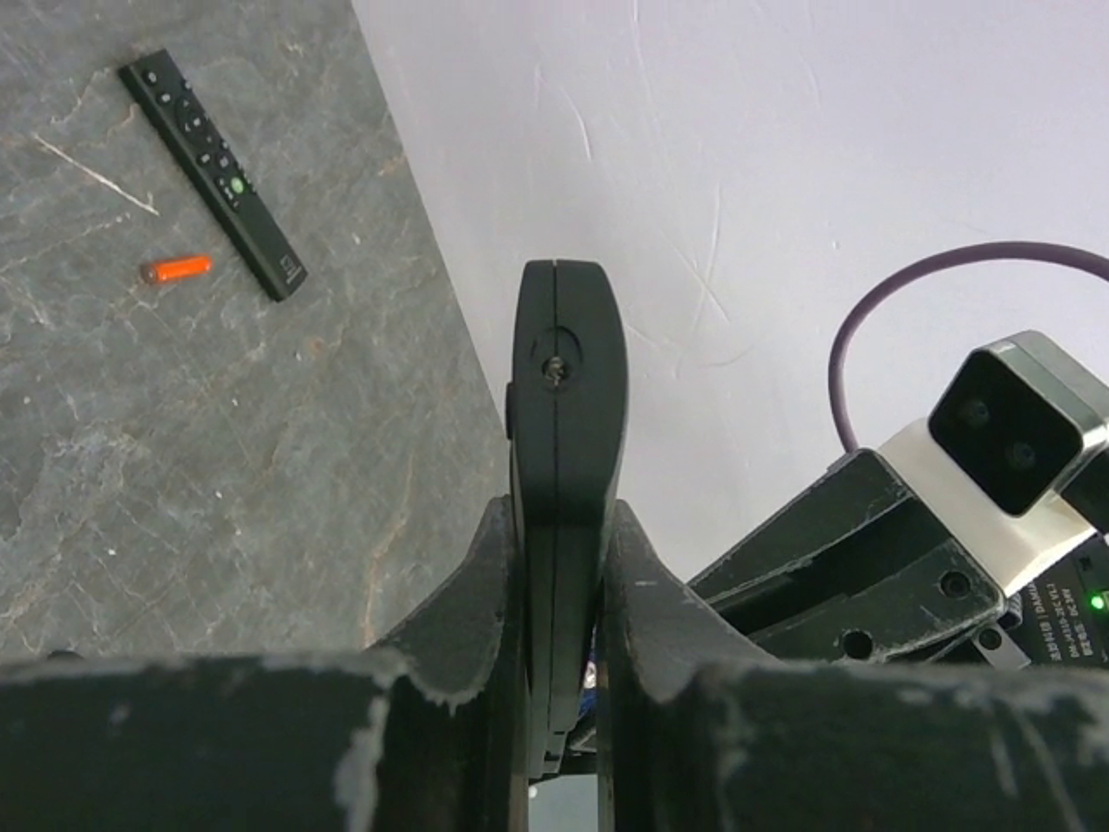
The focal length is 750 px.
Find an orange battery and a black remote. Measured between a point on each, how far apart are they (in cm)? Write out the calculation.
Orange battery: at (168, 269), depth ≈ 39.8 cm
Black remote: at (158, 87), depth ≈ 41.2 cm
Offset in the image plane ≈ 10.5 cm
Depth offset = 41.2 - 39.8 = 1.4 cm
Straight-line distance = sqrt(offset in the image plane^2 + depth offset^2) = sqrt(10.5^2 + 1.4^2) = 10.6 cm
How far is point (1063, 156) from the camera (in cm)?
63.7
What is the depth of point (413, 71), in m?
0.719
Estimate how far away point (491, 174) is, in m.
0.739
